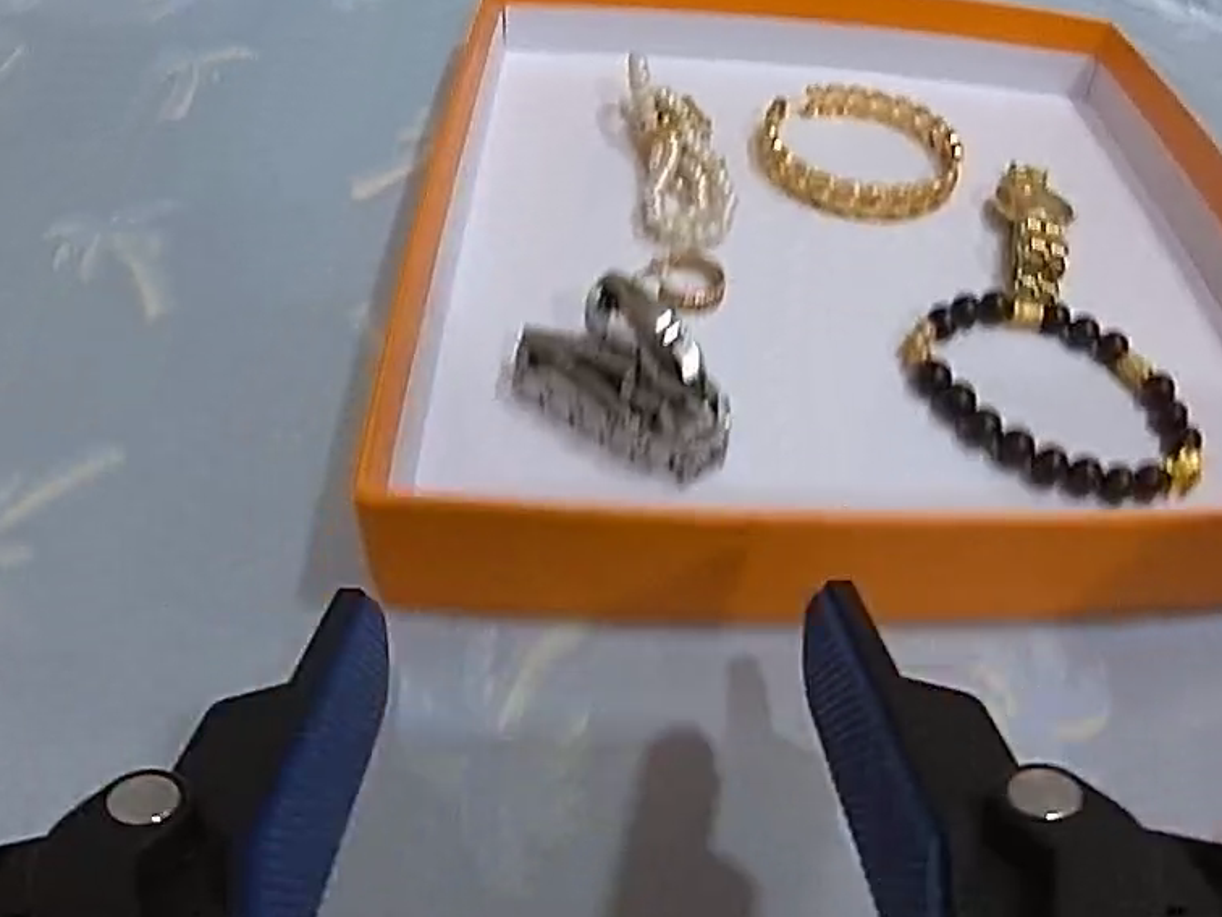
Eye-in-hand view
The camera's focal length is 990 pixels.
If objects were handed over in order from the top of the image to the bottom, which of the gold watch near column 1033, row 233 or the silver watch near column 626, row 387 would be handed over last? the silver watch
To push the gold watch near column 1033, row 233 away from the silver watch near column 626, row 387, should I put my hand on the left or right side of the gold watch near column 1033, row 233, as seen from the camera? left
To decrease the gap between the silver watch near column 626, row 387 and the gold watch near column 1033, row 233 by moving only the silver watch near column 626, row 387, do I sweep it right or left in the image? right
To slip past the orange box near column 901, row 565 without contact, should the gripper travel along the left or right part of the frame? left
